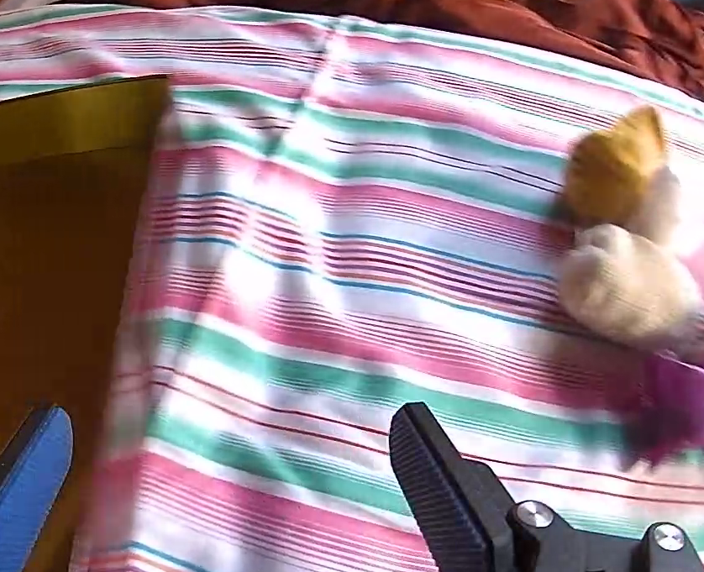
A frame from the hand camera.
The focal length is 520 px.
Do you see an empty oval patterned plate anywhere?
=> no
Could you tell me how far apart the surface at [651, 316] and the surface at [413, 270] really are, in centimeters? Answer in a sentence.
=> Measured point to point, the surface at [651, 316] and the surface at [413, 270] are 12.3 centimetres apart.
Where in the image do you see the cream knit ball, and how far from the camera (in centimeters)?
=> [623, 286], 21.6 centimetres
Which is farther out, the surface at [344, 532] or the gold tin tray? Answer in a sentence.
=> Of the surface at [344, 532] and the gold tin tray, the one sitting further away is the gold tin tray.
